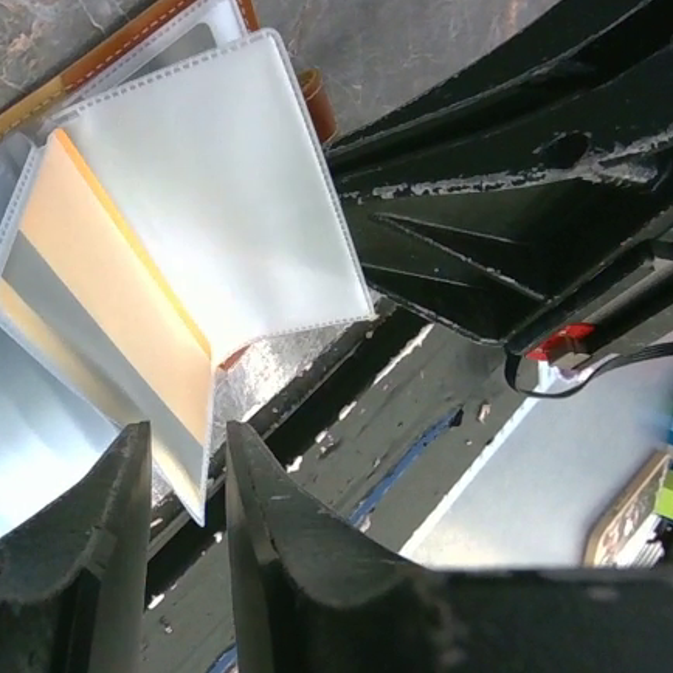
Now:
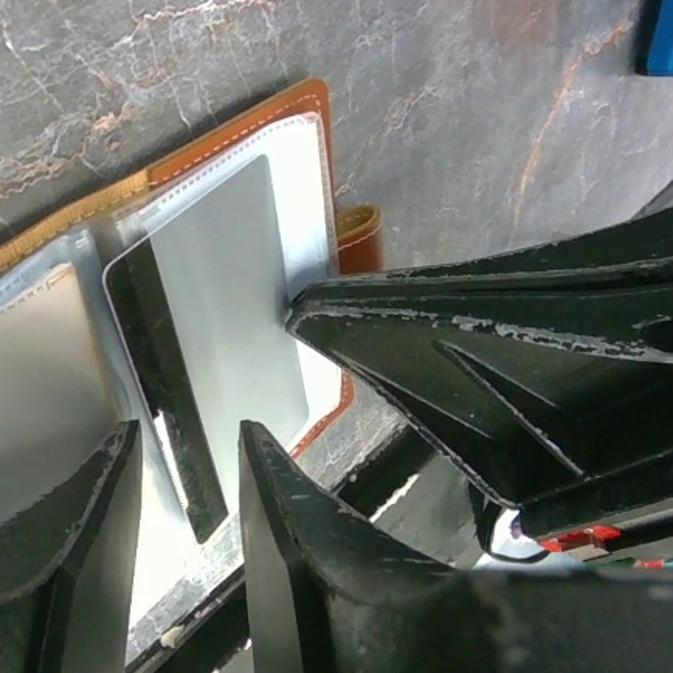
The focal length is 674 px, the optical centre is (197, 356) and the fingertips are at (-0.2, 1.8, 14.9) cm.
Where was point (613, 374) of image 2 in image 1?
[545, 197]
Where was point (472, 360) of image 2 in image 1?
[410, 222]
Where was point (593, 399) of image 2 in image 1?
[540, 223]
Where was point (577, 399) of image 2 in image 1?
[525, 227]
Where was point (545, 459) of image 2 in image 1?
[511, 292]
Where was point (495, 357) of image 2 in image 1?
[430, 213]
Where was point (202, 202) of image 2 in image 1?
[122, 92]
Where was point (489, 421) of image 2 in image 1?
[453, 270]
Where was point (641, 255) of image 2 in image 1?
[533, 62]
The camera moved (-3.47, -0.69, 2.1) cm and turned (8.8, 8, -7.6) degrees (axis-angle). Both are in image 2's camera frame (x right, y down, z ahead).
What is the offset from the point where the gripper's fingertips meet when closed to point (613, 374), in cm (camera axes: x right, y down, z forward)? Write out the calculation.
Match in image 1: (545, 197)
Lens distortion: small
Corrected for the turn = (545, 197) rotated by (-8.8, -8, 7.6) degrees = (438, 347)
Disparity in x = 438 − 613 = -175 px
Pixels from centre = 438 − 197 = 241 px
Depth = (focal length × move right − pixels from centre × move ahead) ÷ disparity = (674 × (-3.47) − 241 × 2.1) ÷ (-175) = (-2338.78 − 506.1) ÷ (-175) = -2844.88 ÷ (-175) = 16.3 cm
Right of the camera = (x − centre x) × depth ÷ focal length = (613 − 197) × 16.3 ÷ 674 = 10.1 cm
Down from the camera = (y − centre y) × depth ÷ focal length = (374 − 356) × 16.3 ÷ 674 = 0.4 cm
From the fingertips = (right, down, depth) − fingertips = (10.1, 0.4, 16.3) − (-0.2, 1.8, 14.9) = (10.3, -1.4, 1.4) cm
Between the fingers? no
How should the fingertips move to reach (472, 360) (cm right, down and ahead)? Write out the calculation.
Match in image 1: (410, 222)
Lens distortion: small
Corrected for the turn = (410, 222) rotated by (-8.8, -8, 7.6) degrees = (316, 351)
Disparity in x = 316 − 472 = -156 px
Pixels from centre = 316 − 197 = 119 px
Depth = (focal length × move right − pixels from centre × move ahead) ÷ disparity = (674 × (-3.47) − 119 × 2.1) ÷ (-156) = (-2338.78 − 249.9) ÷ (-156) = -2588.68 ÷ (-156) = 16.6 cm
Right of the camera = (x − centre x) × depth ÷ focal length = (472 − 197) × 16.6 ÷ 674 = 6.8 cm
Down from the camera = (y − centre y) × depth ÷ focal length = (360 − 356) × 16.6 ÷ 674 = 0.1 cm
From the fingertips = (right, down, depth) − fingertips = (6.8, 0.1, 16.6) − (-0.2, 1.8, 14.9) = (7.0, -1.7, 1.7) cm
Between the fingers? no
